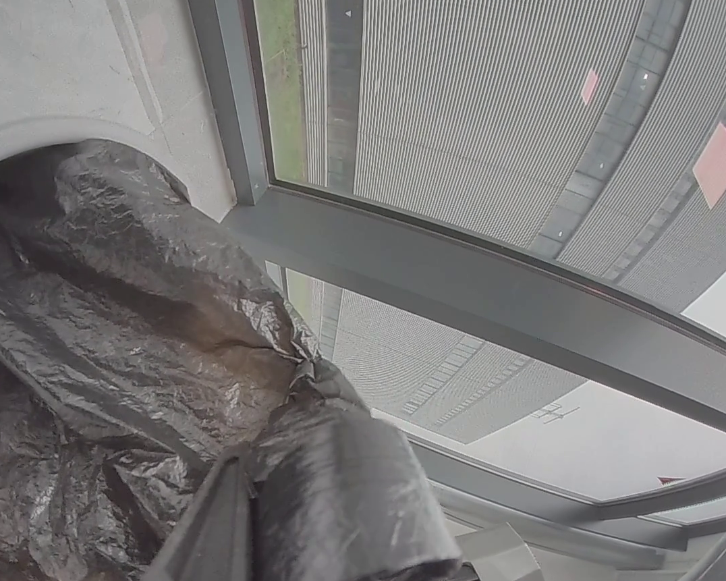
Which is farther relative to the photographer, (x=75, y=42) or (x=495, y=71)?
(x=495, y=71)

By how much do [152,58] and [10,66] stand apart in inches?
7.93

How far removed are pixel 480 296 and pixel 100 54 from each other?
26.23 inches

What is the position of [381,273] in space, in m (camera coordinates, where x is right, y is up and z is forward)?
(0.033, 0.029, 0.630)

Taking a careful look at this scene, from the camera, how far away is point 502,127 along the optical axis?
50.6 centimetres

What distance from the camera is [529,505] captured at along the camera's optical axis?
1780 millimetres

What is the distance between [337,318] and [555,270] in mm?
649

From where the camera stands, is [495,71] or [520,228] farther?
[520,228]

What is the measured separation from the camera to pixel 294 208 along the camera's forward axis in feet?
2.272

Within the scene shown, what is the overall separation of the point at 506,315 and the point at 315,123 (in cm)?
47.0

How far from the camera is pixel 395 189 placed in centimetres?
66.7

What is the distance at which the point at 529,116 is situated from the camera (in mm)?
480

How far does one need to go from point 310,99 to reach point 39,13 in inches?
17.12

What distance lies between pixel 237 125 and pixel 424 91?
1.011 feet

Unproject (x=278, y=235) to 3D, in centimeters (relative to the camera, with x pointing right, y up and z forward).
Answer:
(-15.7, 10.6, 65.1)

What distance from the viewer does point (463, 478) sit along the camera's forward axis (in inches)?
70.64

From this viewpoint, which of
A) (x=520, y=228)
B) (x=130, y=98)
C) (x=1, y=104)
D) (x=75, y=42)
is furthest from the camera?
(x=520, y=228)

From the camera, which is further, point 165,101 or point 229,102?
point 229,102

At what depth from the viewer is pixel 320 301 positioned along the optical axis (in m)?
1.080

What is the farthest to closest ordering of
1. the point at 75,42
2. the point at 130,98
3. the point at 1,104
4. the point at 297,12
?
the point at 297,12 → the point at 130,98 → the point at 75,42 → the point at 1,104

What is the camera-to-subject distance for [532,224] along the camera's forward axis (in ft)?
2.075

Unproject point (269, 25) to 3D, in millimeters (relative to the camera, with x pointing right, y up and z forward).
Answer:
(-120, 416, 449)

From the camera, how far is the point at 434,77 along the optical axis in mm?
474
